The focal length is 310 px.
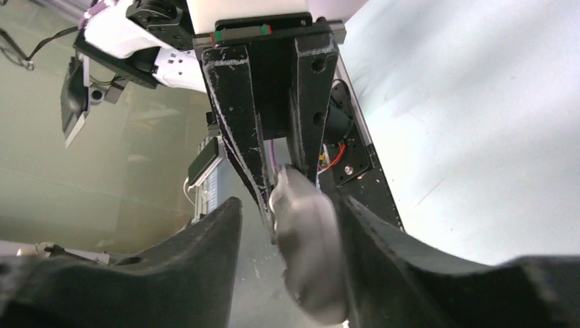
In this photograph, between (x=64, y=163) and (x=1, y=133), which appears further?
(x=64, y=163)

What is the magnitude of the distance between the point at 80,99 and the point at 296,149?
0.591 meters

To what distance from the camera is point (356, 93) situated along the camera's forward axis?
54.8 cm

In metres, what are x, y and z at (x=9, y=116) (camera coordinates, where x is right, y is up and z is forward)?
(-1.144, 0.192, 1.236)

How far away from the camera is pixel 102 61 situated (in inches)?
16.24

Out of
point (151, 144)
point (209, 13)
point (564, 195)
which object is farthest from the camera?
point (151, 144)

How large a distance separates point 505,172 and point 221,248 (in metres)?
0.351

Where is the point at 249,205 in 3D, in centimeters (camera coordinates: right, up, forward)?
(-9.3, -9.4, 69.3)

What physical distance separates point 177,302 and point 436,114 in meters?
0.432

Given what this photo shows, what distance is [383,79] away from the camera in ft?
1.675

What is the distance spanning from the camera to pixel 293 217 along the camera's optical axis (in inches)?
4.46

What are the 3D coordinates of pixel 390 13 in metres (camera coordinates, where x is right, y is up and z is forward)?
(0.182, 0.273, 0.547)

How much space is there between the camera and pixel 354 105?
540mm

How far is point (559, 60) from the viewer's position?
1.072 feet

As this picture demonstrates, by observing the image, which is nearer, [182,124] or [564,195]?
[564,195]

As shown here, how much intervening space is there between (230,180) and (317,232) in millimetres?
704

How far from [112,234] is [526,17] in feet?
6.132

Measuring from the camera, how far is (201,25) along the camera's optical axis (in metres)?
0.150

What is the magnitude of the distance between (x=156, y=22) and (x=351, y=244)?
23.7 centimetres

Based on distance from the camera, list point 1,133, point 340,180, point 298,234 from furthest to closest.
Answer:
1. point 1,133
2. point 340,180
3. point 298,234

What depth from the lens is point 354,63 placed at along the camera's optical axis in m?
0.578

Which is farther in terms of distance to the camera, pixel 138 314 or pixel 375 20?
pixel 375 20

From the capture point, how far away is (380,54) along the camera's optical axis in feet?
1.752
